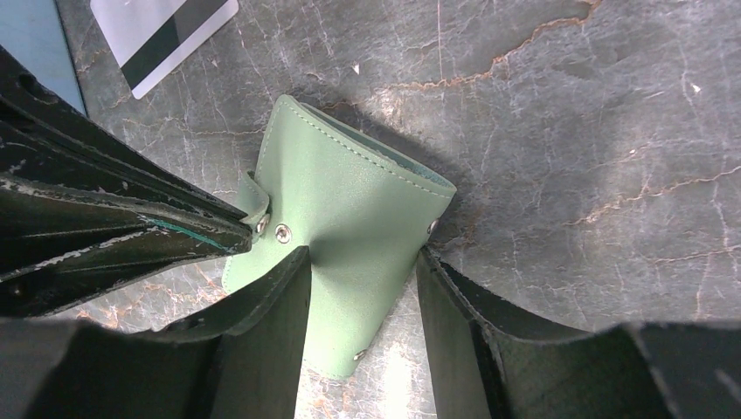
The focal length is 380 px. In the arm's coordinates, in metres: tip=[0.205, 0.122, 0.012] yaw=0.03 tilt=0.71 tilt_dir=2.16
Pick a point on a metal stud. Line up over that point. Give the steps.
Metal stud: at (284, 235)
Where the gripper would land: (364, 253)
Offset right in the image ~ -0.032 m
Offset up in the image ~ 0.005 m
Image right, in the arm's axes = (cos(yaw), sin(yaw)) = (cos(0.03), sin(0.03)) = (1.000, 0.030)
Image up, in the arm's axes = (-sin(yaw), cos(yaw)) = (-0.030, 1.000)
Move = offset right * image right + offset up * image up = -0.032 * (1.000, 0.030) + 0.005 * (-0.030, 1.000) = (-0.032, 0.004) m
New position = tip + move = (0.205, 0.122) + (-0.032, 0.004) = (0.173, 0.126) m
Distance to move = sqrt((-0.032)**2 + 0.004**2) = 0.032 m
Lined up to begin with (within 0.02 m)? 0.032 >= 0.02, so no
